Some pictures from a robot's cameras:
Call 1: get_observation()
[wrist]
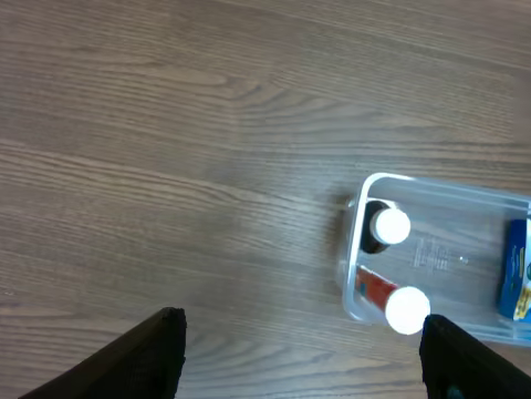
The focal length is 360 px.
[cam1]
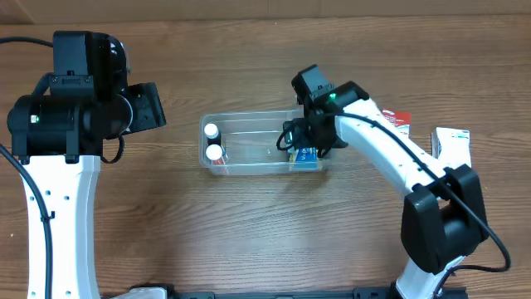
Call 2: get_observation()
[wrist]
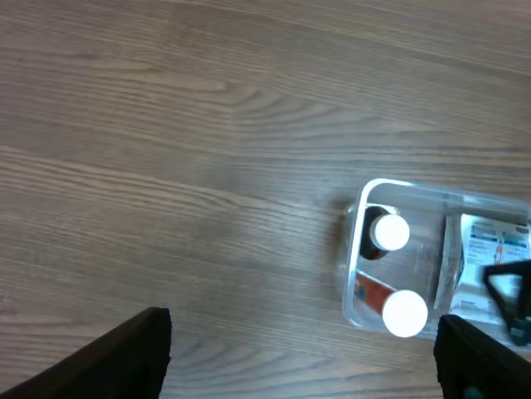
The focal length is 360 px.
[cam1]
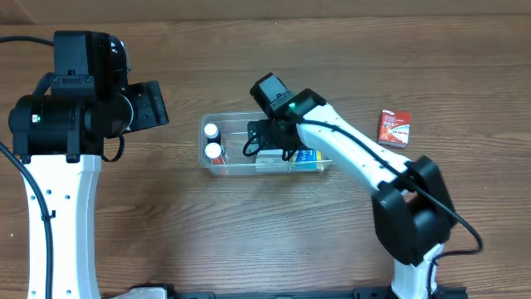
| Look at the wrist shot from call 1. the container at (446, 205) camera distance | 40 cm. |
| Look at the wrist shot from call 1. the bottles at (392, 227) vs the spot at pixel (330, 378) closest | The bottles at (392, 227). |
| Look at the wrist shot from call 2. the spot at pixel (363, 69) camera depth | 42 cm. |
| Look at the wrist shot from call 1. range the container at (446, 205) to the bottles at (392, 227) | 16 cm. |
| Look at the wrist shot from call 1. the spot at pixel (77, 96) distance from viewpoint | 41 cm. |
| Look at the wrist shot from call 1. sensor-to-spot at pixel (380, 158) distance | 41 cm. |
